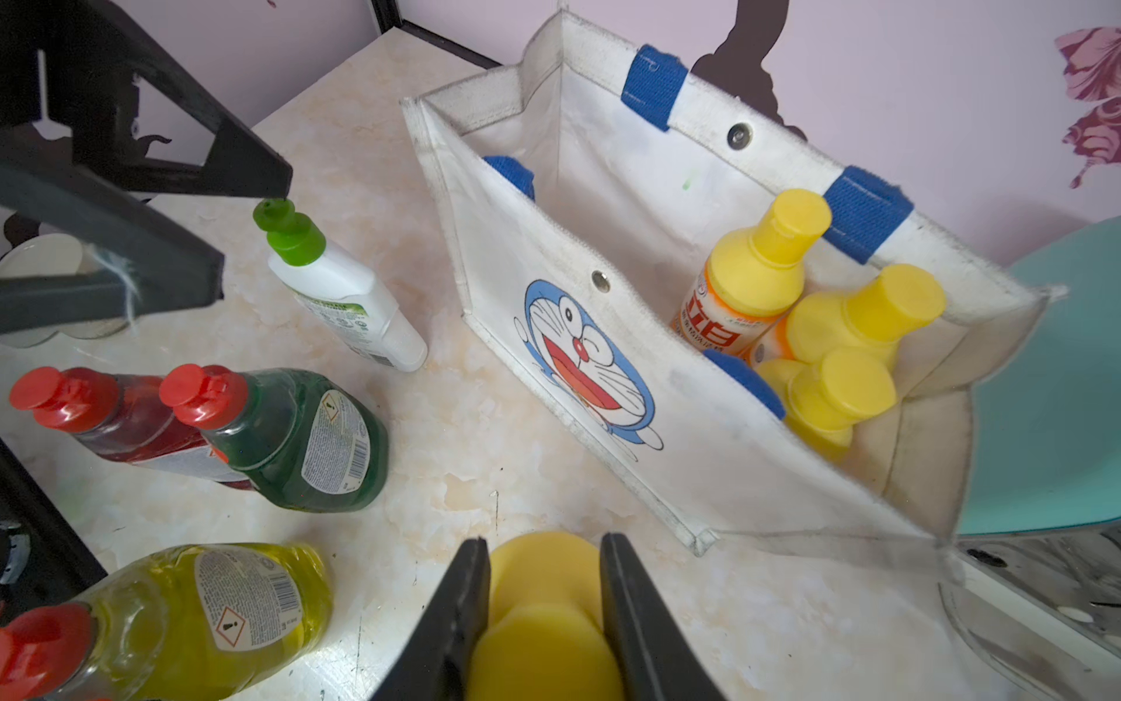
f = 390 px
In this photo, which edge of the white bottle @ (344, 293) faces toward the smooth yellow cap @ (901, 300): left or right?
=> right
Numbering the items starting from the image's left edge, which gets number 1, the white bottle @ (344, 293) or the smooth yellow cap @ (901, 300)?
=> the white bottle
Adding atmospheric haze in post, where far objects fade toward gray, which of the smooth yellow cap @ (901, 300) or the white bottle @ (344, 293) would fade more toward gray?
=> the white bottle
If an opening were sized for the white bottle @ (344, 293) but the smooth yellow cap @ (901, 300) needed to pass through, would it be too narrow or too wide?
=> too wide
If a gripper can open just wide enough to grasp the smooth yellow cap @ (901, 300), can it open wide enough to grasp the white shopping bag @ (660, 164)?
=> no
